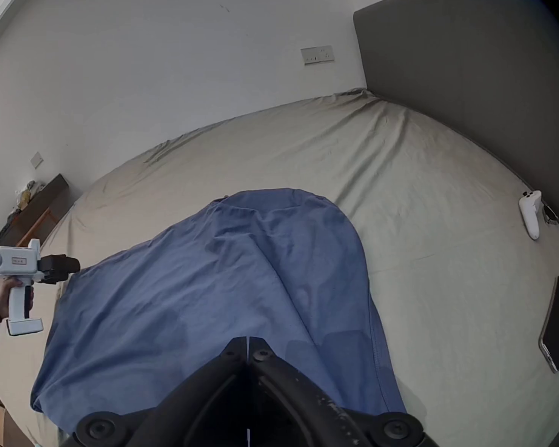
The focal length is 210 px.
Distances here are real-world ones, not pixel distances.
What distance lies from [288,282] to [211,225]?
184 millimetres

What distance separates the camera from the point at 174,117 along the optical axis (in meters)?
1.08

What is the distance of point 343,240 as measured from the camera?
0.29 meters

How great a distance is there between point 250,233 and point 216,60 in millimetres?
1117

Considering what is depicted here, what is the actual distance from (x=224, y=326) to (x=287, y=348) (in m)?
0.09

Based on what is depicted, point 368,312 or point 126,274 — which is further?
point 126,274

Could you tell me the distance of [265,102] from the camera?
1115mm

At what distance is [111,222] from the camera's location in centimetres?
55.4

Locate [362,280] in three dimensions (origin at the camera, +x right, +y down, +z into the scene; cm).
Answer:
(10.3, 6.7, 24.3)

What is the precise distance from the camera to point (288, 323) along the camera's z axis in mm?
215

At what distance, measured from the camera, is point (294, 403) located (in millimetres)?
51

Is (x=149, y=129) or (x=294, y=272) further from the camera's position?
(x=149, y=129)

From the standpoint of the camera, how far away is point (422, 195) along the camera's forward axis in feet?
1.13

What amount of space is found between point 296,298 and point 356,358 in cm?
10.0

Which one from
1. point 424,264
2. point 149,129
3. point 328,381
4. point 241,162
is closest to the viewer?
point 328,381

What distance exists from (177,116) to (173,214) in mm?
935

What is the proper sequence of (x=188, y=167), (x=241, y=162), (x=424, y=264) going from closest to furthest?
(x=424, y=264) → (x=241, y=162) → (x=188, y=167)

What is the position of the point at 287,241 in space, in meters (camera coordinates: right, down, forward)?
(0.012, 0.027, 0.313)

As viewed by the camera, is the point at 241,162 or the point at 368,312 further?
the point at 241,162

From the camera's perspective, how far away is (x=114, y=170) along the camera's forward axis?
1.16 meters

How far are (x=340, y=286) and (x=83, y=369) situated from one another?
0.41 metres

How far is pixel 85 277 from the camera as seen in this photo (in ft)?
1.17

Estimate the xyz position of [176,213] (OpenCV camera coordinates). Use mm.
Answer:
(-243, -27, 471)
